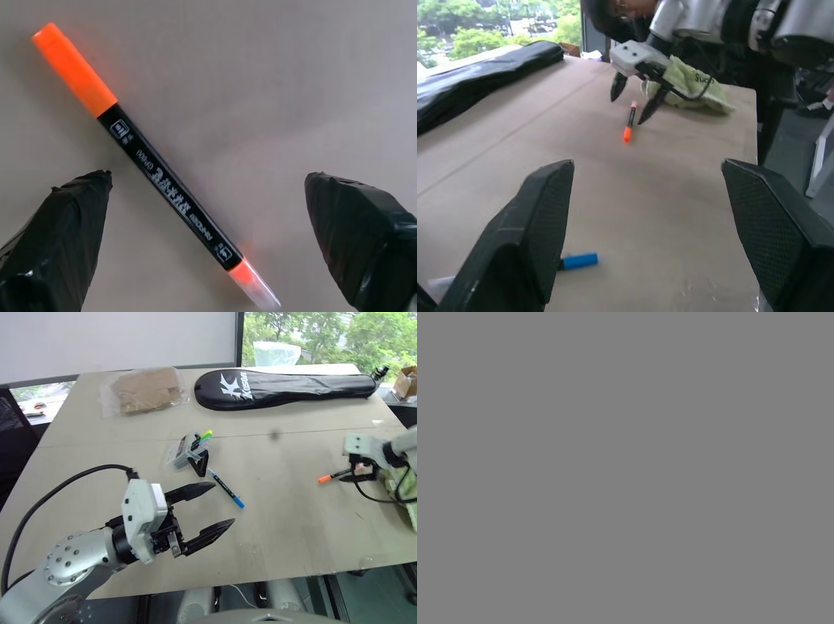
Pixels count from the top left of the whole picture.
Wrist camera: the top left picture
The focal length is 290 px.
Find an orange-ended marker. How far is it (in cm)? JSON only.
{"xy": [154, 173], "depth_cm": 10.9}
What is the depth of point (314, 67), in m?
0.12
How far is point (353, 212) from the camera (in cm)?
7.2
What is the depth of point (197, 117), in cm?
11.2
